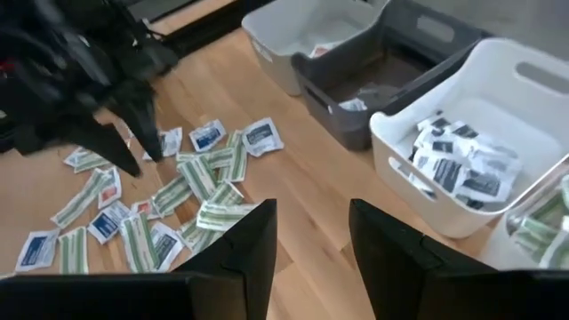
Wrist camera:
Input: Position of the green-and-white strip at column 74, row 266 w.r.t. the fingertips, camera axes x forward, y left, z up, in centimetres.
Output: (23.1, 26.9, -11.0)
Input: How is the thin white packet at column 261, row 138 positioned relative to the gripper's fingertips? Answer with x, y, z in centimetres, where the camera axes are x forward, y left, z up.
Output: (28.7, 4.9, 4.7)
